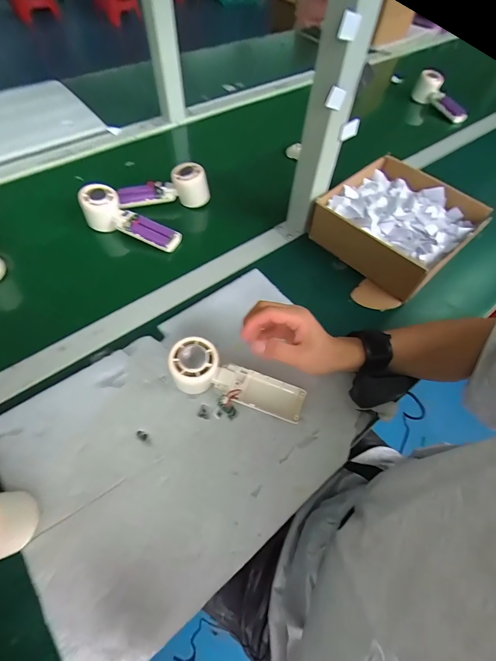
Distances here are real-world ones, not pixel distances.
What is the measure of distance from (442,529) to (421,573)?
37 mm

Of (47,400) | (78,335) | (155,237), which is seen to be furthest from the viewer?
(155,237)

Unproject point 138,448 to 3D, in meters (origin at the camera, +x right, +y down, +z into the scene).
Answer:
(-0.123, 0.133, 0.353)

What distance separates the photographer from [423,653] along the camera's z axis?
7.14 inches

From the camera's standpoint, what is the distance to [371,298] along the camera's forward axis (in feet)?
1.566

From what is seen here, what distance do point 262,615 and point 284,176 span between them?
807 mm

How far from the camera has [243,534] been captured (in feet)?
1.026

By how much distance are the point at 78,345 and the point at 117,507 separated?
0.704 ft

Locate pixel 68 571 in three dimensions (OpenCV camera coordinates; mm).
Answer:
(-165, 223, 289)

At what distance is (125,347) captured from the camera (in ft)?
1.355

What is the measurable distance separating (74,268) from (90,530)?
0.428 meters

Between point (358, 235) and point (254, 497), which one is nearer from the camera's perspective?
point (254, 497)

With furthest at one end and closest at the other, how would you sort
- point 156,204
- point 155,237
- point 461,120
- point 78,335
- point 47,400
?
point 461,120
point 156,204
point 155,237
point 78,335
point 47,400

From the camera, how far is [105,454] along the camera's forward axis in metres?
0.346

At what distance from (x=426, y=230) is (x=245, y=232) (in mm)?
312

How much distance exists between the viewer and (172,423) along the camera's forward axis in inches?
14.62

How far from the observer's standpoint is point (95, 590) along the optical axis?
0.937ft

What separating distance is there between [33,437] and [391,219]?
0.565 m

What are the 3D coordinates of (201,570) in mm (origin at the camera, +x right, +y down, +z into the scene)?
(-44, 228, 297)

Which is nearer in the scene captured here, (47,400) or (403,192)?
(47,400)

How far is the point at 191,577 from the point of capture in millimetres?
295

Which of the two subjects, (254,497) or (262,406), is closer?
(254,497)

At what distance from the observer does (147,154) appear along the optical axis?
0.691 m
